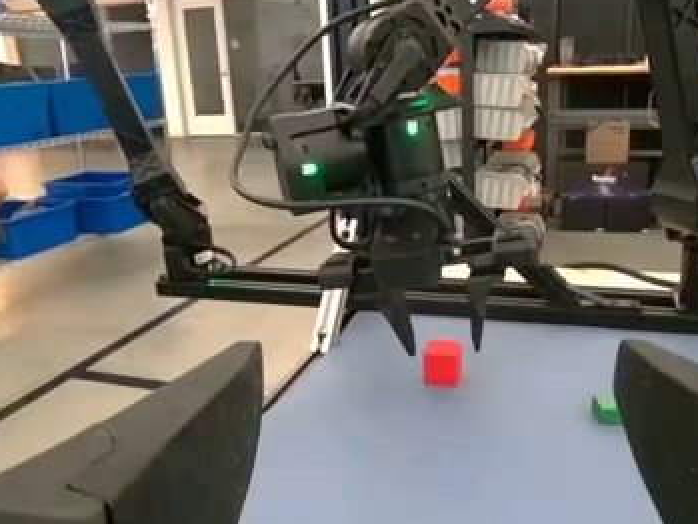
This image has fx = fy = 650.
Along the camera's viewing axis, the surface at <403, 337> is 0.562 m out.
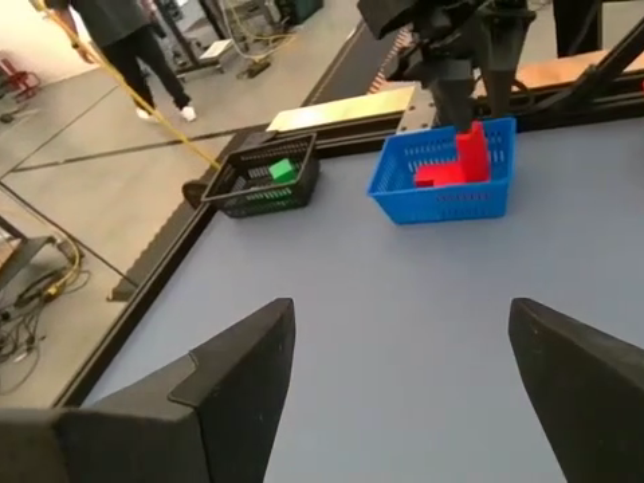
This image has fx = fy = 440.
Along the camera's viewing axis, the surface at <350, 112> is 0.731 m out.
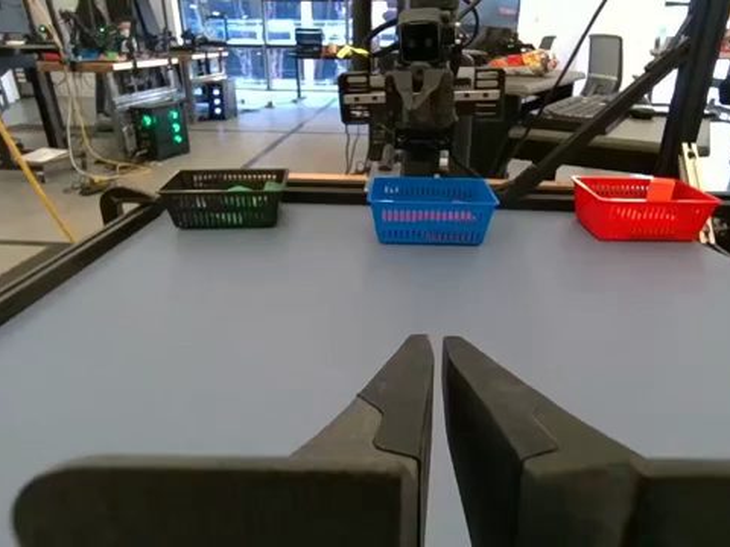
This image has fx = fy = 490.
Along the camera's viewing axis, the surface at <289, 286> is 0.500 m out.
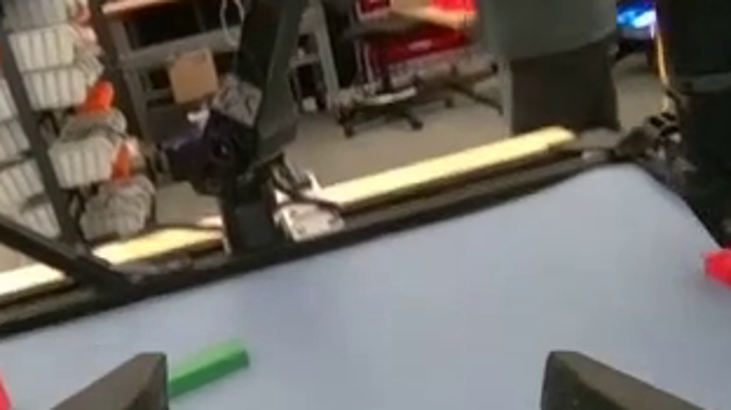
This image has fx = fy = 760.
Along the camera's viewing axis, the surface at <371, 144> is 3.620 m out.
